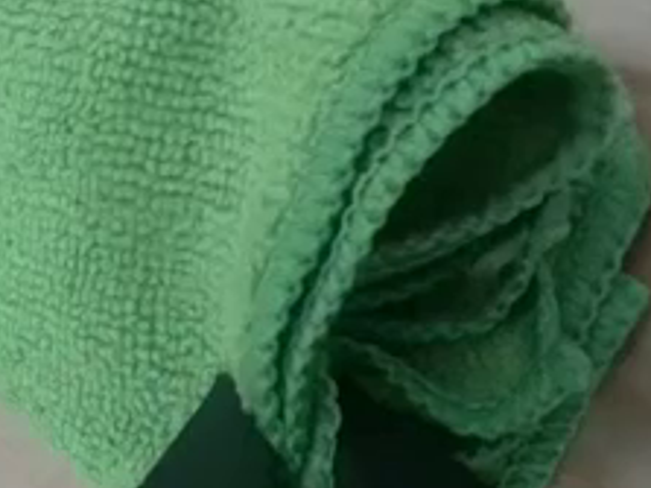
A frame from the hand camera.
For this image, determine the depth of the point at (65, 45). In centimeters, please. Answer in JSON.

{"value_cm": 11.3}

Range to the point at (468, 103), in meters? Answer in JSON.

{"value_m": 0.087}

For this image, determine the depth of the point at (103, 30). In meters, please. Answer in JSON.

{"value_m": 0.109}

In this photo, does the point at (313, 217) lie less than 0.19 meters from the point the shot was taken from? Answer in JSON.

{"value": true}

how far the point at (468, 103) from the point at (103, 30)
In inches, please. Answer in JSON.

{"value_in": 1.8}

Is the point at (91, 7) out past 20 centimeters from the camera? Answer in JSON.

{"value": false}

